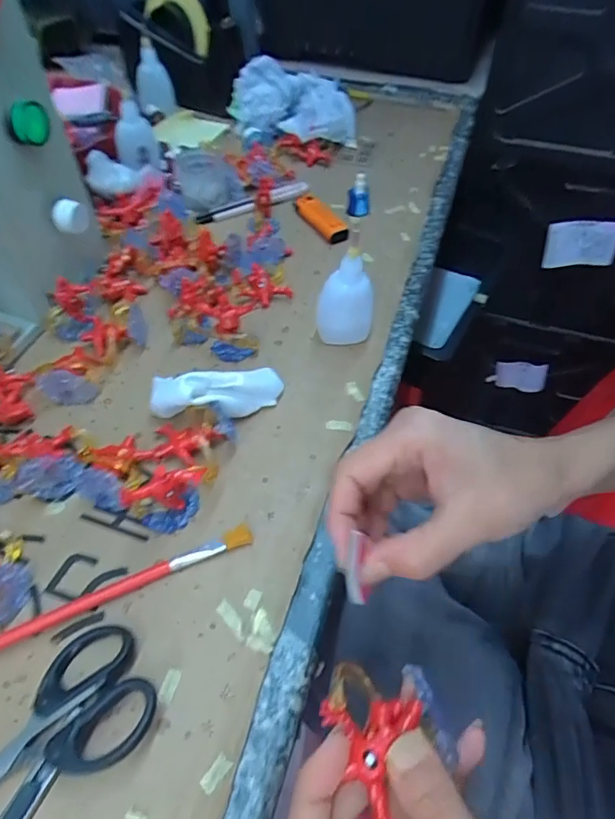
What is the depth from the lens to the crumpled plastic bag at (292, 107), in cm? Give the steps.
Opposite edges: (227, 109), (355, 109)
Physical size across the view ≈ 15.7 cm
Apparent size = 355 − 227 = 128 px
Focal length ≈ 500 px
Distance = focal length × physical size / apparent size = 500 × 15.7 / 128 = 61.3 cm
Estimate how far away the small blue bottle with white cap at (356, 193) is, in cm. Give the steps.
Opposite edges: (361, 173), (357, 218)
Physical size across the view ≈ 4.7 cm
Apparent size = √((361 − 357)² + (218 − 173)²) = 45 px
Distance = focal length × physical size / apparent size = 500 × 4.7 / 45 = 52.2 cm
